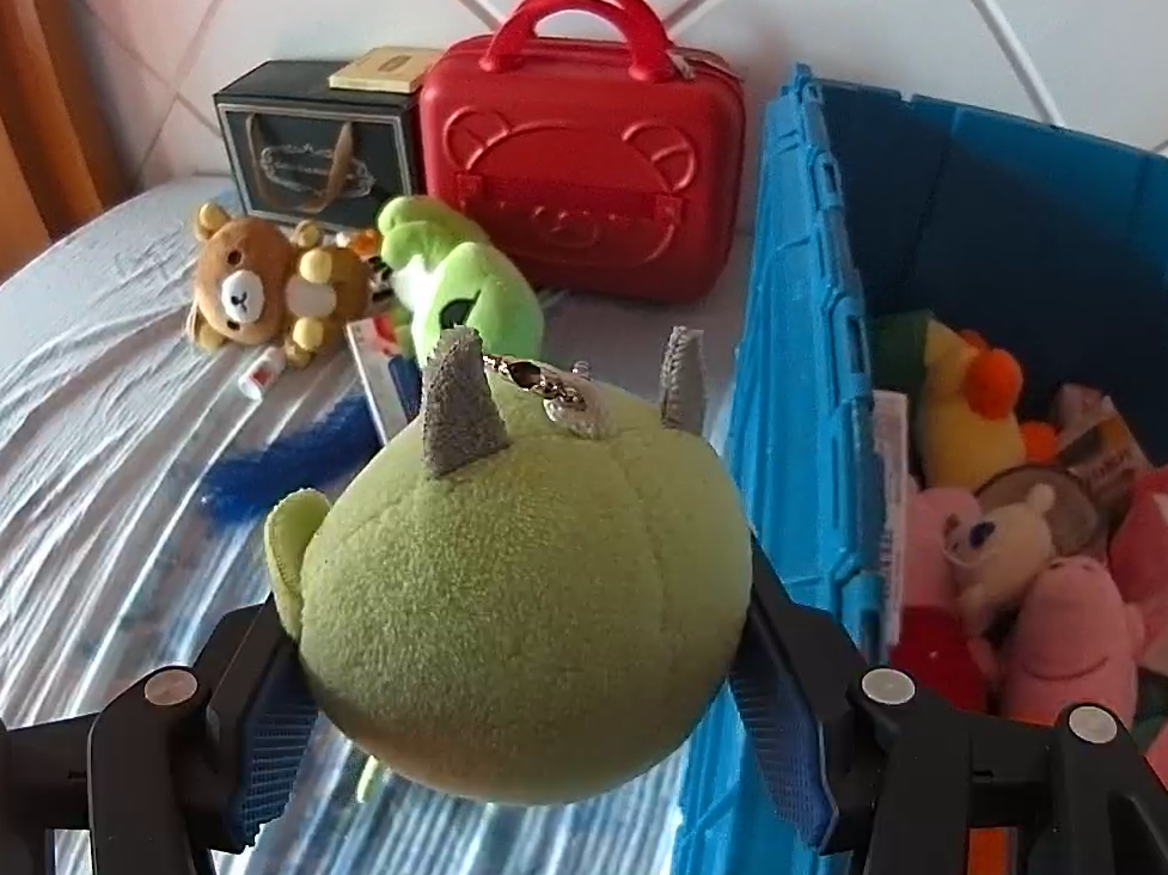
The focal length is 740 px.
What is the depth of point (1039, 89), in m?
0.593
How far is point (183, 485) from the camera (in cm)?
58.3
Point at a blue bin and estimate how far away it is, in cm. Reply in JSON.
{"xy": [1145, 279], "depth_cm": 43.4}
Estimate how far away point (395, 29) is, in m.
0.785
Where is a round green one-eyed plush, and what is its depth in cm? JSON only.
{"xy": [515, 607], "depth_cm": 7.5}
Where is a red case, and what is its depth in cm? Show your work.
Position in the image: (594, 159)
Opposite edges: (420, 113), (741, 153)
Size in pixels = sqrt((741 - 420)^2 + (153 - 113)^2) = 323 px
Real size: about 28.9 cm
Distance = focal length * real size / size in pixels = 740 * 28.9 / 323 = 66.2 cm
